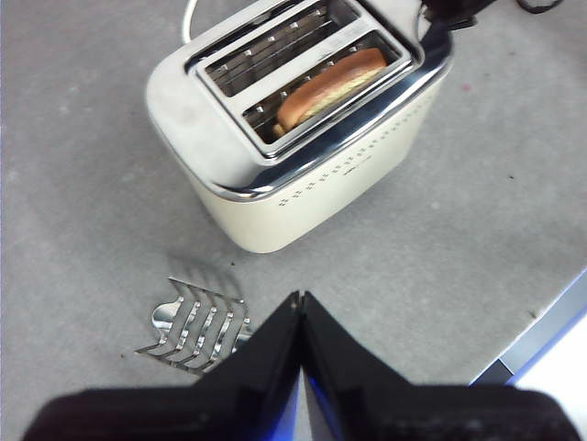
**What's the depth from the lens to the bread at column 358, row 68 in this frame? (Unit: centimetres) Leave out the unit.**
32.4

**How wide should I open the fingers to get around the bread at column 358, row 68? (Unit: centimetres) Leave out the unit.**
2.5

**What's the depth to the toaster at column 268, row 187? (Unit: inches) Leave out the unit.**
11.9

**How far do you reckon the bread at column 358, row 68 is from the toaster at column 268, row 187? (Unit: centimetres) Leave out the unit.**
11.8

